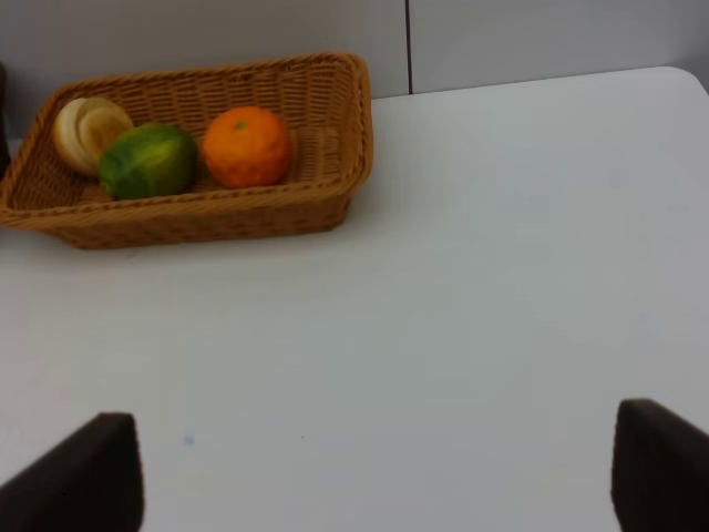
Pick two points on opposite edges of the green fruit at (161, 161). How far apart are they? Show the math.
True size ≈ 7.4 cm
Endpoints: (100, 161), (196, 161)
Size in the image = 196 − 100 = 96 px
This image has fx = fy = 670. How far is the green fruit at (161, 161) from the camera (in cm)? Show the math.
Distance from the camera = focal length × true size / size in the image = 670 × 7.4 / 96 = 51.6 cm
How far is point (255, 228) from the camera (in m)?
0.53
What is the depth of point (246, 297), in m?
0.50
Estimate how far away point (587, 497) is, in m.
0.37
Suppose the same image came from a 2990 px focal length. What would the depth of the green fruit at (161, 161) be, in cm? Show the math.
Distance from the camera = focal length × true size / size in the image = 2990 × 7.4 / 96 = 230.5 cm
